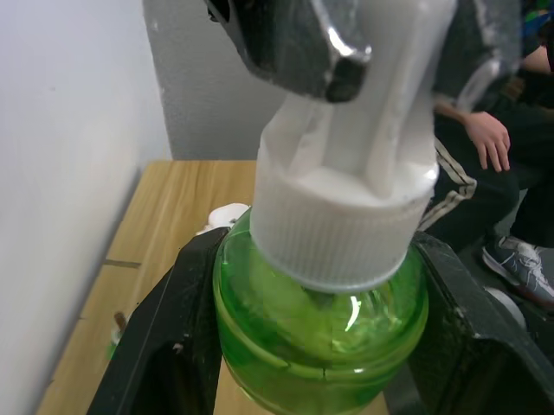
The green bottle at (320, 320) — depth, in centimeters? Roughly 5.8cm from the viewpoint.
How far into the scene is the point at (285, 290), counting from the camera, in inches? 2.3in.
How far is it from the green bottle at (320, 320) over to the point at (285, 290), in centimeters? About 0.8cm apart.
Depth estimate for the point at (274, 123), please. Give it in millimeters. Its depth is about 56mm.
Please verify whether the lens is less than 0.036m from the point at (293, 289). no
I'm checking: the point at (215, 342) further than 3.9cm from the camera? yes
